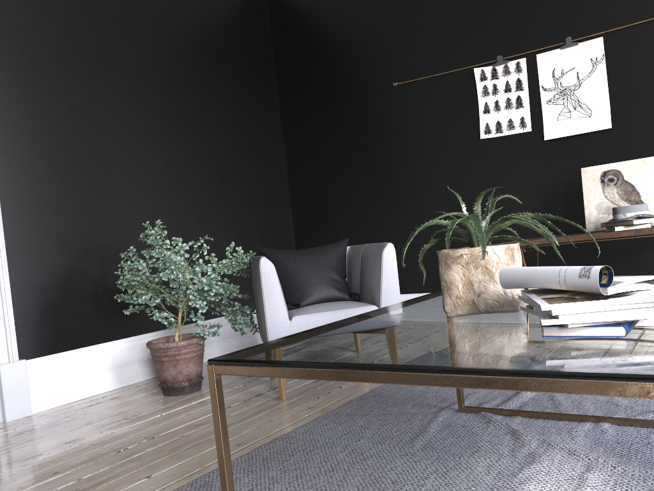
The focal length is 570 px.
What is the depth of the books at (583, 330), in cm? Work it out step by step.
Edges: (542, 334), (633, 328)
Physical size ≈ 19.8 cm
Apparent size = √((633 - 542)² + (334 - 328)²) = 91 px
Depth = focal length · physical size / apparent size = 570 · 19.8 / 91 = 124.0 cm
